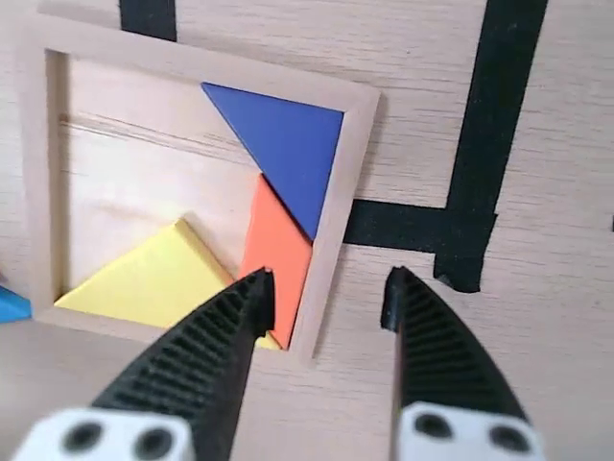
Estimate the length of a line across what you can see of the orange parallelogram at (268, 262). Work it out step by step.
True size ~ 2.6 cm
Opposite edges: (243, 257), (307, 270)
Apparent size = sqrt((307 - 243)**2 + (270 - 257)**2) = 65 px
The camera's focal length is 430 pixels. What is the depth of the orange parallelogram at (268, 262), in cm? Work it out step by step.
Depth = focal length * true size / apparent size = 430 * 2.6 / 65 = 17.2 cm
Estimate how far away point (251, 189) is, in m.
0.165
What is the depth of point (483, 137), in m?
0.153
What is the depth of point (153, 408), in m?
0.081
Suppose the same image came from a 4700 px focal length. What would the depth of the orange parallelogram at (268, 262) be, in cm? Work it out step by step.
Depth = focal length * true size / apparent size = 4700 * 2.6 / 65 = 188.0 cm
